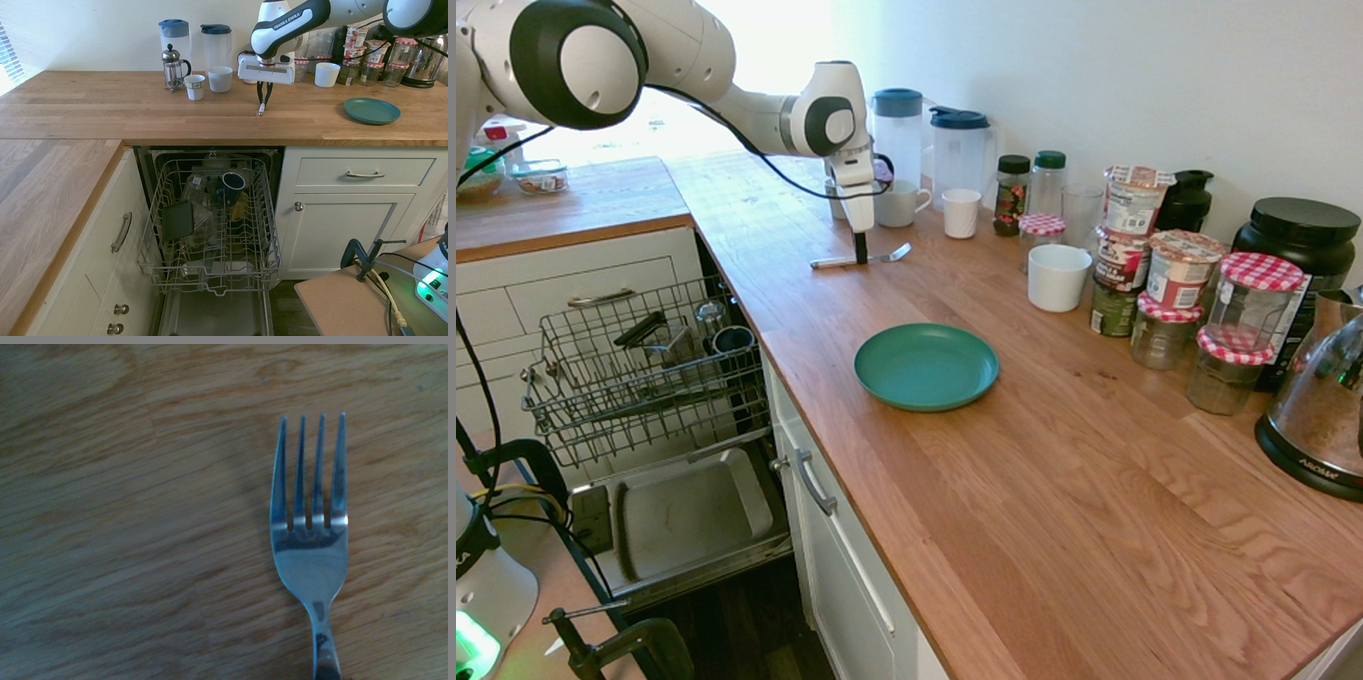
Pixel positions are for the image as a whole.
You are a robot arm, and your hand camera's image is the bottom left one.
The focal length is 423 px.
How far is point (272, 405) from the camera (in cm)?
16.5
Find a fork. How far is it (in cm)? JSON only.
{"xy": [310, 554], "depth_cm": 15.2}
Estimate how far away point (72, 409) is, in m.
0.168
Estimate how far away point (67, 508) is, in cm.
16.2
